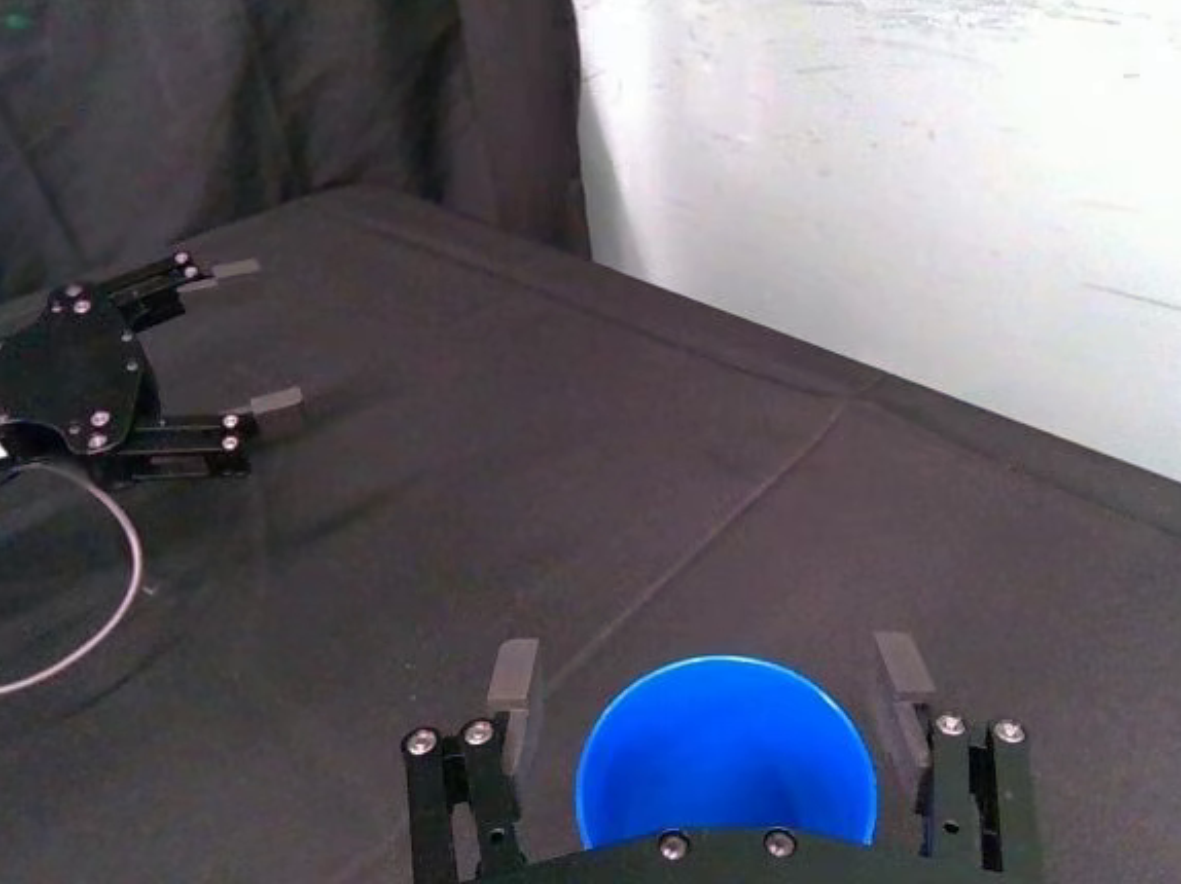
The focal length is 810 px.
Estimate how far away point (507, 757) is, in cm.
14.8
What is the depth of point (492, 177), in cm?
81.8
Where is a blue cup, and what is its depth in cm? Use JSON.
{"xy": [712, 741], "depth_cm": 21.2}
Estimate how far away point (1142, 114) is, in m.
0.547
